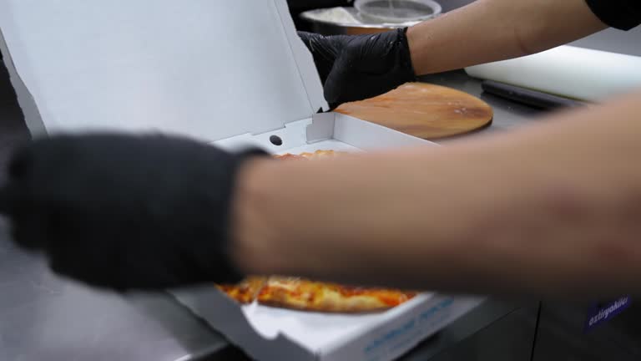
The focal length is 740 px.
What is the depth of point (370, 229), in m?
0.631
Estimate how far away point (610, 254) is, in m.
0.629
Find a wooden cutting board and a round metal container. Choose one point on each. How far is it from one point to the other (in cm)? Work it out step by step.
Wooden cutting board: at (424, 111), depth: about 136.1 cm
Round metal container: at (347, 26), depth: about 150.4 cm
Gap in the image plane: about 22.9 cm
Depth gap = 150.4 - 136.1 = 14.3 cm
Total distance = sqrt(gap in the image plane^2 + depth gap^2) = sqrt(22.9^2 + 14.3^2) = 27.0 cm
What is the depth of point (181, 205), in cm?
64.0
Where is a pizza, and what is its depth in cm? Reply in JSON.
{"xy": [310, 287], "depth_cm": 85.1}
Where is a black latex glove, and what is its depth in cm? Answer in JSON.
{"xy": [360, 63], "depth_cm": 129.0}
